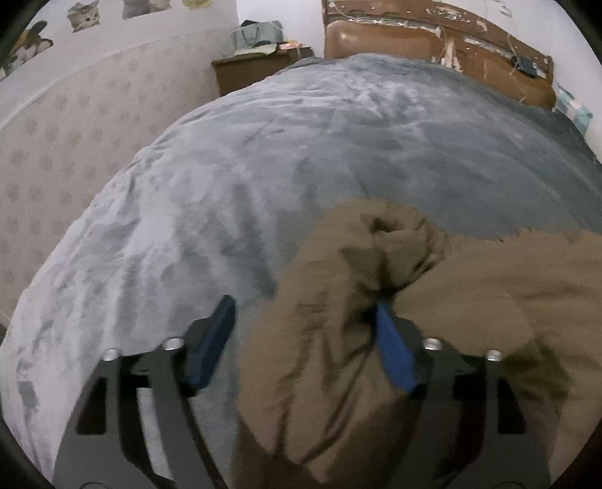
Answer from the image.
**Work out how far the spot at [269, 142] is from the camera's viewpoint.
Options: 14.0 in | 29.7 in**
14.0 in

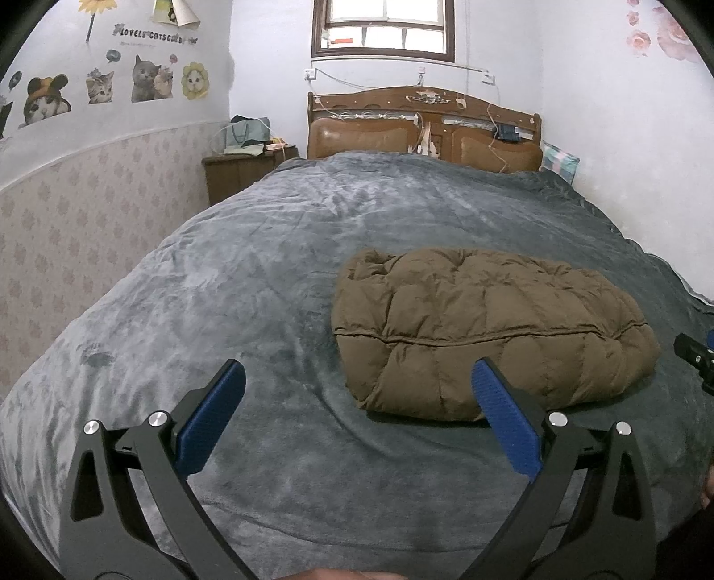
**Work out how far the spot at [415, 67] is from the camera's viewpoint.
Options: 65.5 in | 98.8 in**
65.5 in

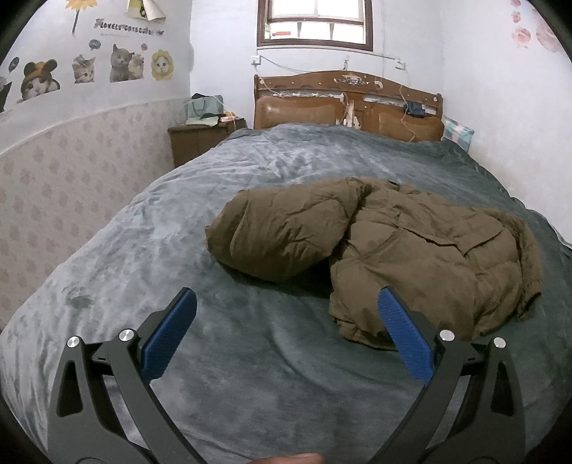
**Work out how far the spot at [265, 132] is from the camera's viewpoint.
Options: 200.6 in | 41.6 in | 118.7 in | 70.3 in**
70.3 in

